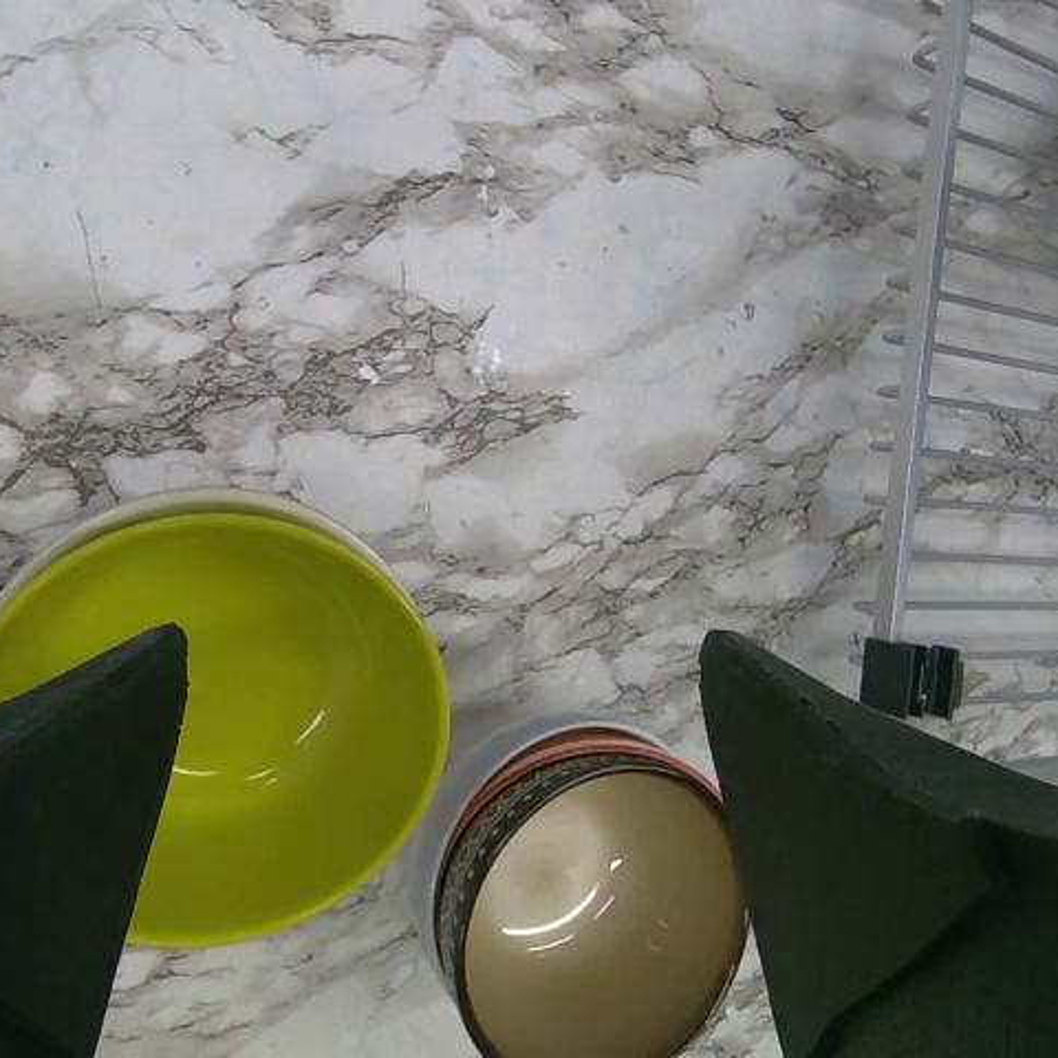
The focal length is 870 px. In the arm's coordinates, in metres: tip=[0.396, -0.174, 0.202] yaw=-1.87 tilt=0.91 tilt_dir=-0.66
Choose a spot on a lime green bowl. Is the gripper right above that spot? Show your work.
Lime green bowl: at (314, 739)
Where the gripper would land: (312, 595)
Offset right in the image ≈ 0.005 m
Offset up in the image ≈ -0.046 m
Image right, in the arm's axes = (cos(yaw), sin(yaw)) = (cos(-1.87), sin(-1.87)) = (-0.295, -0.956)
Image up, in the arm's axes = (-sin(yaw), cos(yaw)) = (0.956, -0.295)
Move = offset right × image right + offset up × image up = 0.005 × (-0.295, -0.956) + (-0.046) × (0.956, -0.295) = (-0.045, 0.009) m
New position = tip + move = (0.396, -0.174) + (-0.045, 0.009) = (0.351, -0.165) m
Length of the move = √((-0.045)² + 0.009²) = 0.046 m
Lined up (within 0.02 m)? 0.046 ≥ 0.02, so no
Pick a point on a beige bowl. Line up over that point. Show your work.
Beige bowl: at (594, 913)
Where the gripper would land: (312, 595)
Offset right in the image ≈ 0.121 m
Offset up in the image ≈ -0.134 m
Image right, in the arm's axes = (cos(yaw), sin(yaw)) = (cos(-1.87), sin(-1.87)) = (-0.295, -0.956)
Image up, in the arm's axes = (-sin(yaw), cos(yaw)) = (0.956, -0.295)
Move = offset right × image right + offset up × image up = 0.121 × (-0.295, -0.956) + (-0.134) × (0.956, -0.295) = (-0.164, -0.076) m
New position = tip + move = (0.396, -0.174) + (-0.164, -0.076) = (0.232, -0.250) m
Length of the move = √((-0.164)² + (-0.076)²) = 0.181 m
Lined up before moving (within 0.02 m)? 0.181 ≥ 0.02, so no
